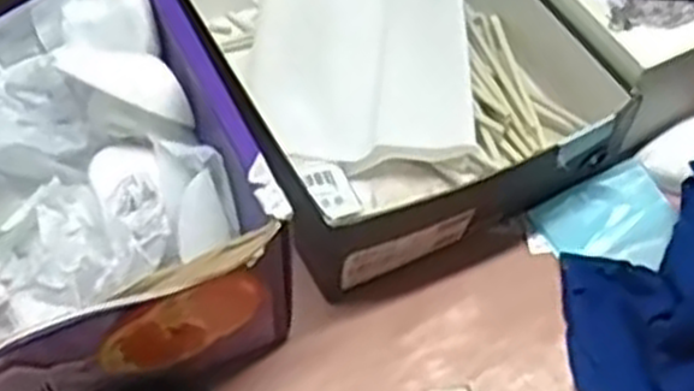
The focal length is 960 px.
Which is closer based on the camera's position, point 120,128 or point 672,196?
point 120,128

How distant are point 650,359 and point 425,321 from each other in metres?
0.155

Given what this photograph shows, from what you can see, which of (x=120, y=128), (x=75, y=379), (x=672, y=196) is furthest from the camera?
(x=672, y=196)

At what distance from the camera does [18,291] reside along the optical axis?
0.580 m

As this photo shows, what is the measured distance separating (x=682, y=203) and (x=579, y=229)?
0.083 m

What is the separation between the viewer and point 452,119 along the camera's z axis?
0.726 metres

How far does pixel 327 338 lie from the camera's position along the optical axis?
66.4cm

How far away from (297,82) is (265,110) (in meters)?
0.034

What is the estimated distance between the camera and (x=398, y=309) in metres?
0.680

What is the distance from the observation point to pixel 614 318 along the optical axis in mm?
669

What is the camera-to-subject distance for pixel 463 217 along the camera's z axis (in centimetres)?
66.7

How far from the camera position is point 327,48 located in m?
0.788

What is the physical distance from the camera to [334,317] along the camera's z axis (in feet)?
2.204

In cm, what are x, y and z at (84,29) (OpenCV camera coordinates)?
(-17.7, -11.2, 65.1)

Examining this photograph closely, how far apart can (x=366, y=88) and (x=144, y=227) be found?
0.802ft

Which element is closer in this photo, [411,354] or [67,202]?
[67,202]

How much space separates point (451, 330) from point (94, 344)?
0.826 ft

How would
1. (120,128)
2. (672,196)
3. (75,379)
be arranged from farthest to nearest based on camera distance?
(672,196)
(120,128)
(75,379)

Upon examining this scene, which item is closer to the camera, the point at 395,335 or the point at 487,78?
the point at 395,335

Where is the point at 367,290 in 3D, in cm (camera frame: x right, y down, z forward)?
(1.5, 6.7, 68.1)

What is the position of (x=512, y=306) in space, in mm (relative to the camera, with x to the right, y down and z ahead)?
(119, 79, 686)

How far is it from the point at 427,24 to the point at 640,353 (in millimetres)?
312

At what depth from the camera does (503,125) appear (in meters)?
0.739
